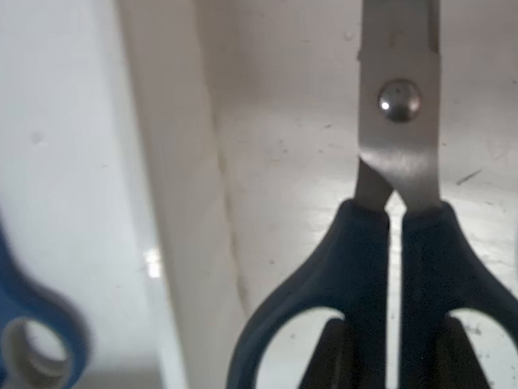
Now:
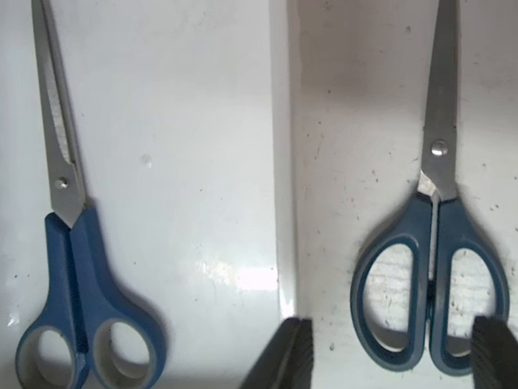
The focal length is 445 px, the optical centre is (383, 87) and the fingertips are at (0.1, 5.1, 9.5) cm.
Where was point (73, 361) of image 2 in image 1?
out of view
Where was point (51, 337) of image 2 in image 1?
out of view
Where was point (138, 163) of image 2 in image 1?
[28, 142]
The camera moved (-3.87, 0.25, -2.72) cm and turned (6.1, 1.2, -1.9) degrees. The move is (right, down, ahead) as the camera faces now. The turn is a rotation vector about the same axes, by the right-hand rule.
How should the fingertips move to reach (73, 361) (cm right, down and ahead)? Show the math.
Match in image 1: out of view, so can't triangulate
Estimated depth ~ 19.3 cm
Right of the camera ~ -13.5 cm
Down from the camera ~ 11.1 cm
From the fingertips = (right, down, depth) - fingertips = (-13.5, 11.1, 19.3) - (0.1, 5.1, 9.5) = (-13.6, 6.0, 9.8) cm
Between the fingers? no
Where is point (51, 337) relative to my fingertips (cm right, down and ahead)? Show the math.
Match in image 1: out of view, so can't triangulate
Estimated depth ~ 19.8 cm
Right of the camera ~ -14.8 cm
Down from the camera ~ 10.4 cm
From the fingertips = (right, down, depth) - fingertips = (-14.8, 10.4, 19.8) - (0.1, 5.1, 9.5) = (-14.9, 5.3, 10.3) cm
Between the fingers? no
